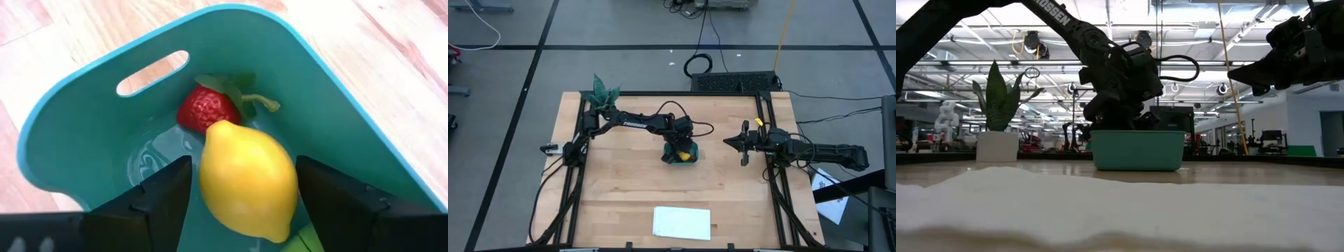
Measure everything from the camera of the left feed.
**Depth reading at the strawberry at (203, 108)?
Options: 11.9 cm | 20.8 cm**
11.9 cm

**Looking at the picture, what's the actual width of the lemon at (246, 177)?
Options: 13.0 cm | 22.3 cm | 4.4 cm | 7.6 cm**
4.4 cm

